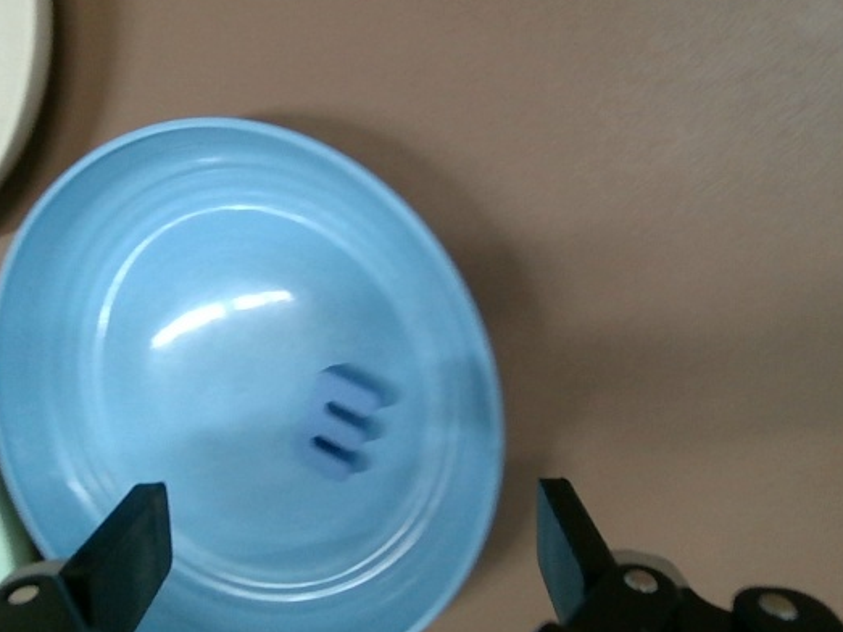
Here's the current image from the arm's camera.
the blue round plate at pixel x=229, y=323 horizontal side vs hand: Left
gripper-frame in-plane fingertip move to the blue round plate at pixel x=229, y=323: Left: 4.9 centimeters / up: 3.0 centimeters
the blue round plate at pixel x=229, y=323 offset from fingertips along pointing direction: 6.6 centimeters
